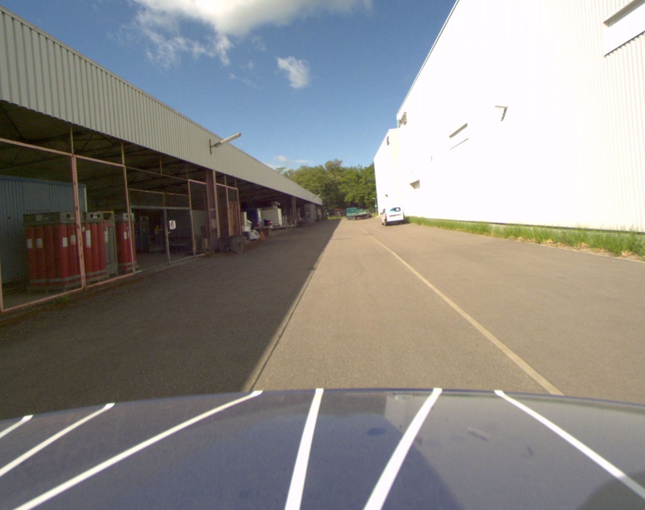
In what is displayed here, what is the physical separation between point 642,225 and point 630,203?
2.33ft

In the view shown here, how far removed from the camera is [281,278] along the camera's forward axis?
31.1 feet

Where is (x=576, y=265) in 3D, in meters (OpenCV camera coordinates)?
(5.76, 0.22, 8.10)

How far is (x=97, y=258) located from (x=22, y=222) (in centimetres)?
177

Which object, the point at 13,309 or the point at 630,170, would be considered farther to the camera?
the point at 630,170

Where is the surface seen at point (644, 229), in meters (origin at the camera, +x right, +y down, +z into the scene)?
(9.05, -0.74, 9.93)

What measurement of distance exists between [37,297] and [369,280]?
8.07 meters

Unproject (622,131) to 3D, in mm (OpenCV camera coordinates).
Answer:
(8845, -3657, 10041)

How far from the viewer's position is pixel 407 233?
22.7 meters

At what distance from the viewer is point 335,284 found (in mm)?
8421

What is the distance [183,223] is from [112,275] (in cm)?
798

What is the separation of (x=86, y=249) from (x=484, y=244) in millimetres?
12990

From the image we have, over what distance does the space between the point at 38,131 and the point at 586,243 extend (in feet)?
56.8

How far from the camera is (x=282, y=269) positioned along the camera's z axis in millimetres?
11185

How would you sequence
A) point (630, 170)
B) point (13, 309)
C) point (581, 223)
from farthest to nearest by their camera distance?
point (581, 223) → point (630, 170) → point (13, 309)

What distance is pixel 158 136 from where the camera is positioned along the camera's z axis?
36.1ft

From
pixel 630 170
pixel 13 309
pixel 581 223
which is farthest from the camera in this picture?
pixel 581 223

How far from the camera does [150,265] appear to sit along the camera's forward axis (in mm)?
13655

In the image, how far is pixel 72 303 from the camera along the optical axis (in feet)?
25.0

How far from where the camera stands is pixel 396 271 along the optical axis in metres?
9.82

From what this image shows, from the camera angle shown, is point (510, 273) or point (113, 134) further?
point (113, 134)

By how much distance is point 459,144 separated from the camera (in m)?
24.5

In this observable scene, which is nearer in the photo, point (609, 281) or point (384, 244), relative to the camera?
point (609, 281)
